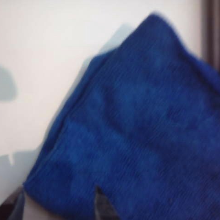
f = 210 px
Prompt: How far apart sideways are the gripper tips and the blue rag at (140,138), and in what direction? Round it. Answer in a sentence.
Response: I'd say 5 cm to the right.

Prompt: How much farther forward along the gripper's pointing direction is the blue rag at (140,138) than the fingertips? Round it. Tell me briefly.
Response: 6 cm from the fingertips.

